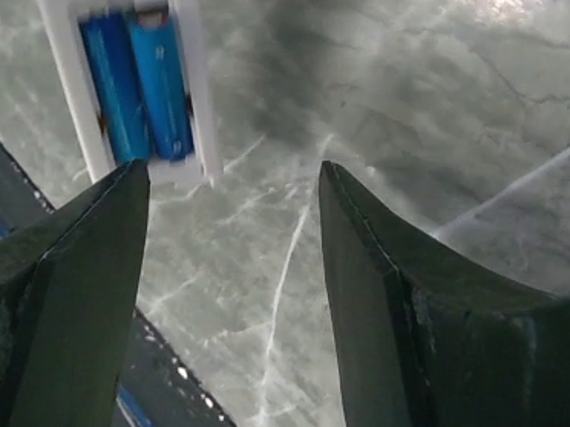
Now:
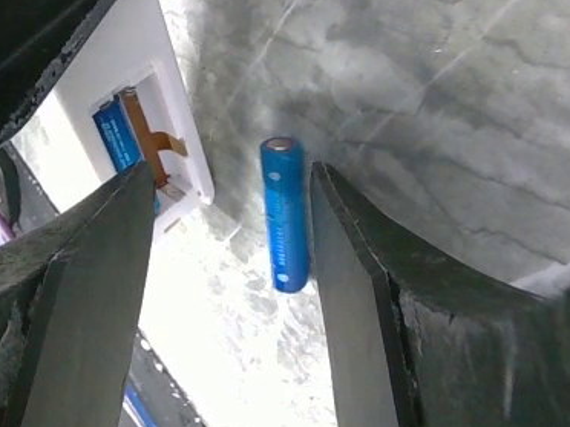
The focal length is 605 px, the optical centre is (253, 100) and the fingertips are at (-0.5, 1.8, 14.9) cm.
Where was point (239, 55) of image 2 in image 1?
out of view
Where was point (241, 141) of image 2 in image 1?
[277, 48]
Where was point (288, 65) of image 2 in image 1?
out of view
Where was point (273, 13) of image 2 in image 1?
out of view
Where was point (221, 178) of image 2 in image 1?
[245, 90]
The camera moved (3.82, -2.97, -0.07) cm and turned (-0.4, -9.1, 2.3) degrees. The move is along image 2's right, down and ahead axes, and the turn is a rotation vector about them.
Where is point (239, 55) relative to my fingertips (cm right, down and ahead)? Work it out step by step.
Match in image 1: out of view, so can't triangulate
Estimated depth ≈ 16.5 cm
Right of the camera = (x − centre x) × depth ÷ focal length = (239 − 253) × 16.5 ÷ 605 = -0.4 cm
Down from the camera = (y − centre y) × depth ÷ focal length = (55 − 100) × 16.5 ÷ 605 = -1.2 cm
From the fingertips = (right, down, depth) − fingertips = (-0.4, -1.2, 16.5) − (-0.5, 1.8, 14.9) = (0.1, -3.0, 1.6) cm
Between the fingers? no
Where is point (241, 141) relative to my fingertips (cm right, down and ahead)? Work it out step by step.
Match in image 1: (277, 48)
Lens distortion: small
Without the rotation = (277, 48) rotated by (0.4, 9.1, -2.3) degrees = (372, 40)
Shift in x = 372 − 241 = 131 px
Pixels from centre = 372 − 253 = 119 px
Depth = (focal length × move right − pixels from centre × move ahead) ÷ shift = (605 × 3.82 − 119 × (-0.07)) ÷ 131 = (2311.1 − (-8.33)) ÷ 131 = 2319.43 ÷ 131 = 17.7 cm
Right of the camera = (x − centre x) × depth ÷ focal length = (241 − 253) × 17.7 ÷ 605 = -0.4 cm
Down from the camera = (y − centre y) × depth ÷ focal length = (141 − 100) × 17.7 ÷ 605 = 1.2 cm
From the fingertips = (right, down, depth) − fingertips = (-0.4, 1.2, 17.7) − (-0.5, 1.8, 14.9) = (0.1, -0.6, 2.8) cm
Between the fingers? no
